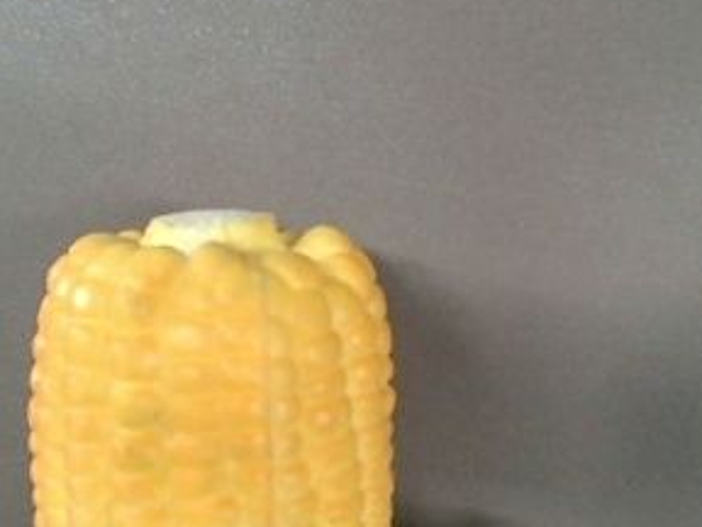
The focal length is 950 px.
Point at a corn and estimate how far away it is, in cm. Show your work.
Position in the image: (210, 384)
Opposite edges: (35, 516), (388, 516)
Size in the image = 388 − 35 = 353 px
Real size ≈ 4.8 cm
Depth = focal length × real size ÷ size in the image = 950 × 4.8 ÷ 353 = 12.9 cm
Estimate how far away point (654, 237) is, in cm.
15.8
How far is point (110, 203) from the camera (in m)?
0.162
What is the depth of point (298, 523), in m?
0.121
